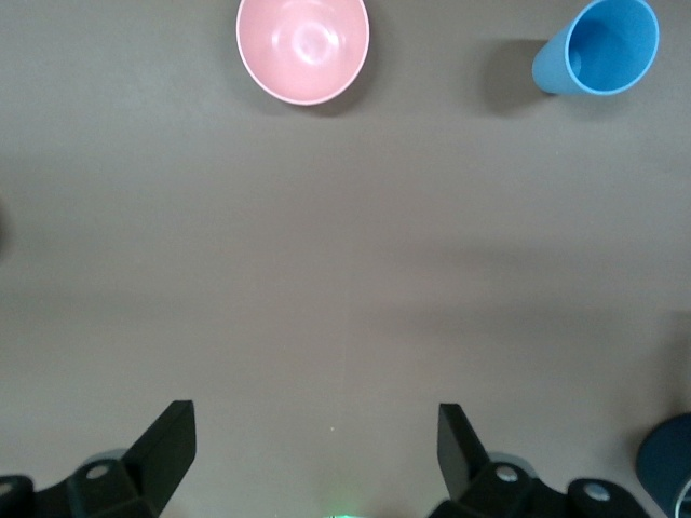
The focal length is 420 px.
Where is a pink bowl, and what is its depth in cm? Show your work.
Pixel: (303, 48)
Endpoints: (240, 52), (366, 52)
Size in the image = 366 - 240 = 126 px
Real size ≈ 13.1 cm
Depth = focal length × real size / size in the image = 420 × 13.1 / 126 = 43.7 cm
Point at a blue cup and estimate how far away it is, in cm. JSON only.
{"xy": [600, 54], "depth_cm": 43.7}
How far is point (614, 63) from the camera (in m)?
0.420
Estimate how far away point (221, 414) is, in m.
0.598
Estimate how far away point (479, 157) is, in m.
0.500
